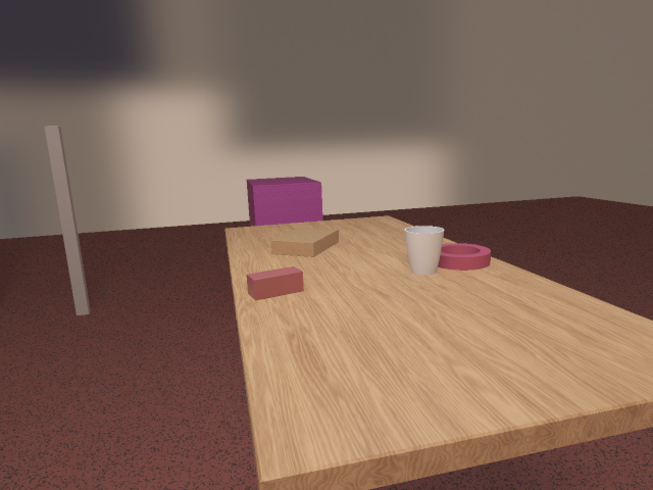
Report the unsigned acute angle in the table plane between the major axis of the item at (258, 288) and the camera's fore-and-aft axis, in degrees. 63°
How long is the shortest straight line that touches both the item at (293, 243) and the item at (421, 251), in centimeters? 21 centimeters
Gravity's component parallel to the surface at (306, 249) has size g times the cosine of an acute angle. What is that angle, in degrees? 0°
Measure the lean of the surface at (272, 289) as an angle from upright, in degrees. 0°
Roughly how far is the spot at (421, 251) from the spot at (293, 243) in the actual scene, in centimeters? 29 centimeters
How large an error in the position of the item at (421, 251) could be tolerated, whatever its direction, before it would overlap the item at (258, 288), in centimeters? 20 centimeters
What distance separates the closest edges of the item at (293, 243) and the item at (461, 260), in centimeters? 23 centimeters
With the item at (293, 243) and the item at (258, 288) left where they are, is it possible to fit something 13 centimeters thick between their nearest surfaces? yes
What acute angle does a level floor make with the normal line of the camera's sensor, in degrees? 13°
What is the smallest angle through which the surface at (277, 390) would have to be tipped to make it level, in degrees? 0°
